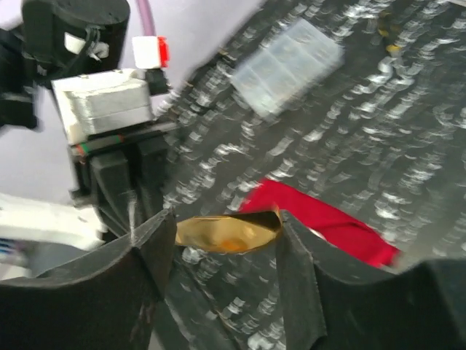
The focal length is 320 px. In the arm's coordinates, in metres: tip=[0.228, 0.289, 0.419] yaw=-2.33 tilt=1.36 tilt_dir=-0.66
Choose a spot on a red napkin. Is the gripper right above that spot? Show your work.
Red napkin: pixel (342, 230)
Going straight down, the gripper lands at: (222, 215)
Gap right in the picture ≈ 0.011 m
Gap up in the picture ≈ 0.094 m, ignoring height (the point only appears below the landing spot because of the viewpoint)
Picture right, in the arm's axes = (cos(yaw), sin(yaw)) = (cos(-2.33), sin(-2.33)) = (-0.688, -0.725)
Picture up, in the arm's axes = (-sin(yaw), cos(yaw)) = (0.725, -0.688)
Move = gap right × picture right + gap up × picture up = 0.011 × (-0.688, -0.725) + 0.094 × (0.725, -0.688) = (0.061, -0.073) m
New position = tip + move = (0.228, 0.289) + (0.061, -0.073) = (0.289, 0.216) m
Length of the move = √(0.061² + (-0.073)²) = 0.095 m
Lined up (within 0.02 m)? 0.095 ≥ 0.02, so no
